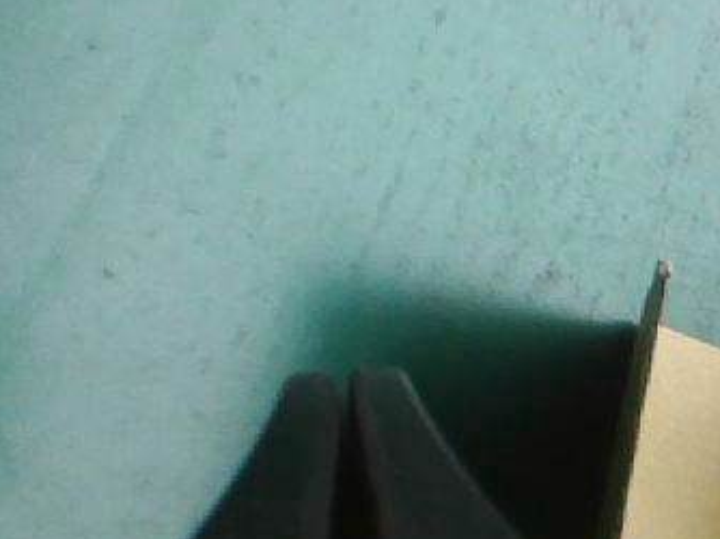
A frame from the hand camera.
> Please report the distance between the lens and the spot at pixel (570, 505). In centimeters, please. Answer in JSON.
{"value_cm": 30.1}
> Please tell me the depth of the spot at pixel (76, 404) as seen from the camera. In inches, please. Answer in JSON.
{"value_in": 9.1}
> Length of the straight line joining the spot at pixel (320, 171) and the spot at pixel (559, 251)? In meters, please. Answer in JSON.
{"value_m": 0.079}
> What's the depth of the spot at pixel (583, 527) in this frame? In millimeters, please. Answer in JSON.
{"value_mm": 303}
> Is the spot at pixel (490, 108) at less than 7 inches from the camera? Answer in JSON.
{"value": false}
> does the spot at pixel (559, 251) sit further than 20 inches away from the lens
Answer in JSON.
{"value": false}
